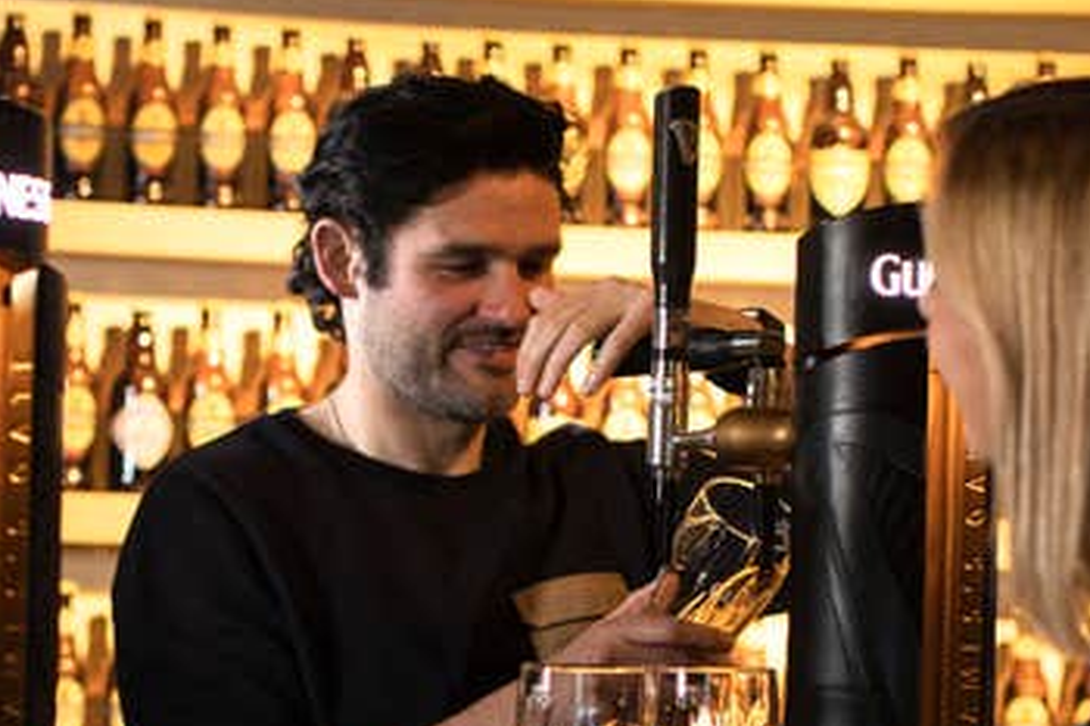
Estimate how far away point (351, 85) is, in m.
4.695
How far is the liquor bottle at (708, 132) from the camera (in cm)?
488.3
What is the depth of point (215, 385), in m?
4.738
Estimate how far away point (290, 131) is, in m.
4.680
